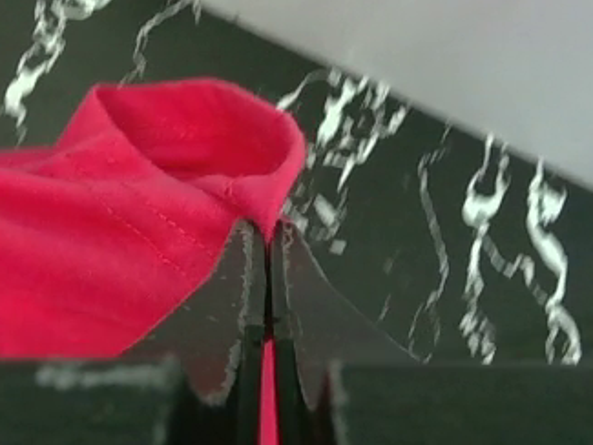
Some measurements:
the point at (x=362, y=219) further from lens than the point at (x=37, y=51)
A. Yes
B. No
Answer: A
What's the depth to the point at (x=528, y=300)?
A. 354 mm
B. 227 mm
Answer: A
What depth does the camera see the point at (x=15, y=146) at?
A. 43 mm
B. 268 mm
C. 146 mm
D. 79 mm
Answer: B
